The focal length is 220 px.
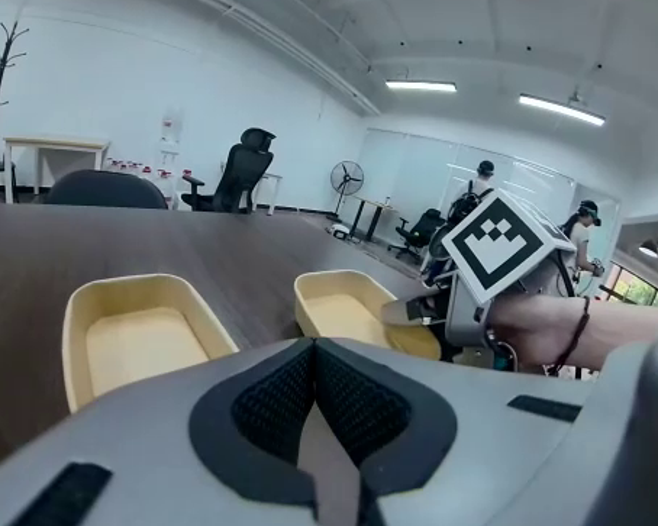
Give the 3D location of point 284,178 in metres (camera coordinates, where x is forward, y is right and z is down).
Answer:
(3.643, -0.778, -1.491)

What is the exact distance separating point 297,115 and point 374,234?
9.184 ft

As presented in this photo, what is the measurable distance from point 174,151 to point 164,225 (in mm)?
2684

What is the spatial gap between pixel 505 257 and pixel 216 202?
1.71 metres

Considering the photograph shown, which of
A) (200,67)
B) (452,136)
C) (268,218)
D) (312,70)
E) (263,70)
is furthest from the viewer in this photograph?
(452,136)

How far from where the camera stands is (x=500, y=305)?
141mm

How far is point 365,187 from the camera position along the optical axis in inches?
183.75

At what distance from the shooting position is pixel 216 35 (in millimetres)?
1702

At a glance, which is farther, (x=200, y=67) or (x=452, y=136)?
(x=452, y=136)

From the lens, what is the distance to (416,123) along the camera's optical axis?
12.613 ft

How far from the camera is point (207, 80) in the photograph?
1.98 m

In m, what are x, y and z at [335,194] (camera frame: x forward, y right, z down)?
(4.817, 0.163, -1.544)

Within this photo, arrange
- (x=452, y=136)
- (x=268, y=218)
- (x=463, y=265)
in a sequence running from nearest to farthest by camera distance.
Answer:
(x=463, y=265)
(x=268, y=218)
(x=452, y=136)

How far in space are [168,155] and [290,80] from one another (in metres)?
2.29

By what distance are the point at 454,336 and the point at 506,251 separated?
2.88 inches

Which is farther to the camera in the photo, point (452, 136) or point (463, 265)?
point (452, 136)

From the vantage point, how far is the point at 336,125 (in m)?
3.96

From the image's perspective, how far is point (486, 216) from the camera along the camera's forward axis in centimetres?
14.9

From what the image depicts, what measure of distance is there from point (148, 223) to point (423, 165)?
458.1 centimetres

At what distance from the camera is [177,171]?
7.353ft

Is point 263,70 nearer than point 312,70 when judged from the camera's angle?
Yes

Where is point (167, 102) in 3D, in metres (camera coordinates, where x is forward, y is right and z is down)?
(1.789, -1.937, -1.896)

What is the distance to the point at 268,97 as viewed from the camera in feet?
8.88
